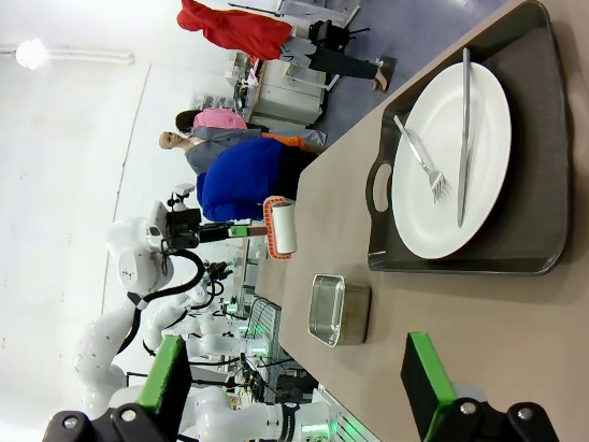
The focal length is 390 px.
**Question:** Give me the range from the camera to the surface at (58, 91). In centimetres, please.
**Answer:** About 391.5 cm.

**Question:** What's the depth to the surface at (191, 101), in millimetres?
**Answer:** About 4408 mm.

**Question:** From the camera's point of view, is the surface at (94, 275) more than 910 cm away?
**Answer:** No.

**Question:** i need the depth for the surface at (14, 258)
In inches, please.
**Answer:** About 147.4 in.

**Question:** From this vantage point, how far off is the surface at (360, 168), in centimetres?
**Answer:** About 82.1 cm.

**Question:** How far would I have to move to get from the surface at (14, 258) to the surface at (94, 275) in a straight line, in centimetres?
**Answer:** About 105.6 cm.

